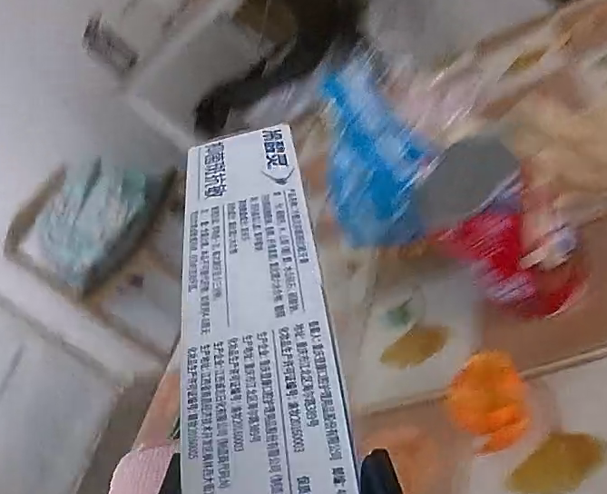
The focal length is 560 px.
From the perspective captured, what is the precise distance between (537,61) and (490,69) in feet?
0.207

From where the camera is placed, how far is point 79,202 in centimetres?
167.7

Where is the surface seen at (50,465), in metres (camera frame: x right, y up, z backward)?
(-0.898, -0.749, -1.720)

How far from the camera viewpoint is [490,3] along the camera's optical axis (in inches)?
54.76

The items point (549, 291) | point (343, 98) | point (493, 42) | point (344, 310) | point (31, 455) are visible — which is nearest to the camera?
point (549, 291)

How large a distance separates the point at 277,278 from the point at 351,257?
34.5 cm

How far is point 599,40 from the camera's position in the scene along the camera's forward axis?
0.423 meters

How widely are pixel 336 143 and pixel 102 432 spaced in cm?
184.0

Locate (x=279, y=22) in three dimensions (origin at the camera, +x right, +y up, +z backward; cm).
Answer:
(-7.6, 81.4, -190.3)

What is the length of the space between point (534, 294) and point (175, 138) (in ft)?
4.518

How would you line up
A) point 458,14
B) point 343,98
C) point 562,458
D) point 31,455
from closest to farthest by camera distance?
point 562,458, point 343,98, point 458,14, point 31,455

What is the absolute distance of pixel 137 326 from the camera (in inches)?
68.14

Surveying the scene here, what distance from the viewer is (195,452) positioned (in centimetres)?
10.4

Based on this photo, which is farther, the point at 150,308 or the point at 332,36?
the point at 150,308

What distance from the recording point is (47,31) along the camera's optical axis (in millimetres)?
1987

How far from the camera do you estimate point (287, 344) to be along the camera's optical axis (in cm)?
12.2

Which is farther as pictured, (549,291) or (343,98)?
(343,98)

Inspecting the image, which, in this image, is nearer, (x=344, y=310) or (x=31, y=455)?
(x=344, y=310)

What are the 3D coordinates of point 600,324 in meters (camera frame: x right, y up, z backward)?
(0.153, -0.035, -0.257)

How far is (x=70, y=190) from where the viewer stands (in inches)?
67.01

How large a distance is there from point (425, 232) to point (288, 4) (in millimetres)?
1869

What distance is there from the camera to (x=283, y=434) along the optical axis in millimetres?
105

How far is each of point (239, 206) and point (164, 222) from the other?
1.631 m
